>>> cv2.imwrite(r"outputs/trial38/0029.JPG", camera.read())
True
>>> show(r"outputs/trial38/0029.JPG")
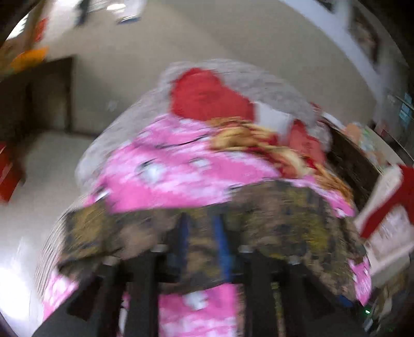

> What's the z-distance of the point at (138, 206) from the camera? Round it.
~0.26 m
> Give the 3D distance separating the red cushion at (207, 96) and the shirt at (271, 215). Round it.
~0.62 m
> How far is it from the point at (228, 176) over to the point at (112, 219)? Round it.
~0.25 m
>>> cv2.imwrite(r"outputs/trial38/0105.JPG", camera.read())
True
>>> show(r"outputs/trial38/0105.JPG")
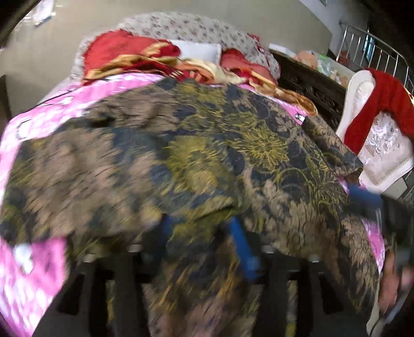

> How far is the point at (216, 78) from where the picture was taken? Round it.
~0.32 m
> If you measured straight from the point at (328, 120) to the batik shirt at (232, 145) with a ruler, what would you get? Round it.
~1.12 m
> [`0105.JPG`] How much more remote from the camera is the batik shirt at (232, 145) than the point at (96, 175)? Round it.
~0.08 m
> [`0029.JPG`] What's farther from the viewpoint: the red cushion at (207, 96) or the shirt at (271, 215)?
The red cushion
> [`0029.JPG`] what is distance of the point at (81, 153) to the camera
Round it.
~1.02 m
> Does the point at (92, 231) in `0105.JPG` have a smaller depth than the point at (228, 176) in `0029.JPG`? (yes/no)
Yes
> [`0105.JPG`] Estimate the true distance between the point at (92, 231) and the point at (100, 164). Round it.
~0.08 m
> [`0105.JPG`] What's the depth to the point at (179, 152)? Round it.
~0.19 m
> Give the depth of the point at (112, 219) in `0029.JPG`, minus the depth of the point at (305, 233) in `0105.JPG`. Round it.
0.07 m
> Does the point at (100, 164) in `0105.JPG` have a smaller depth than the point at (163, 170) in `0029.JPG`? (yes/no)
Yes
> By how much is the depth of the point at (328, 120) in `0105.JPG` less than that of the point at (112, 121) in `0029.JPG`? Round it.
0.41 m
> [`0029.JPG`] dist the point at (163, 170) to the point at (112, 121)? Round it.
~1.25 m
